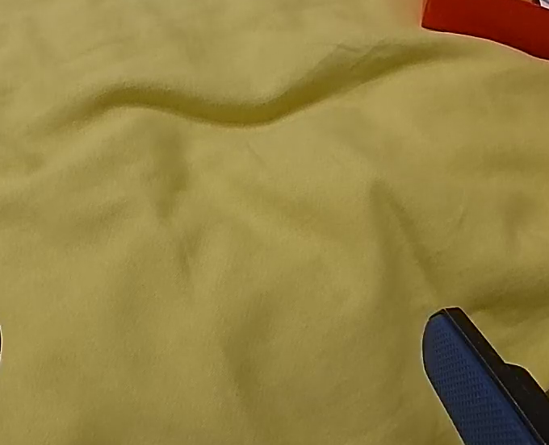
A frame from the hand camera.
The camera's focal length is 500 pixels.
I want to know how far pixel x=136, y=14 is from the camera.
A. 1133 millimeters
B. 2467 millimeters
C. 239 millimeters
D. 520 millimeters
C. 239 millimeters
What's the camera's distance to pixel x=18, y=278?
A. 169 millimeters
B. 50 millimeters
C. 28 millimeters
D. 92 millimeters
A. 169 millimeters
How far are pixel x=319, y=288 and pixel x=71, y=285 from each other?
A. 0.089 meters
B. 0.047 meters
A. 0.089 meters
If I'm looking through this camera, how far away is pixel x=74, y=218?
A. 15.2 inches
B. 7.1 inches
B. 7.1 inches
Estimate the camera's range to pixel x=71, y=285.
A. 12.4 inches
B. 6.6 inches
B. 6.6 inches
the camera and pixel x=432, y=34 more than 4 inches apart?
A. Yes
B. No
A. Yes
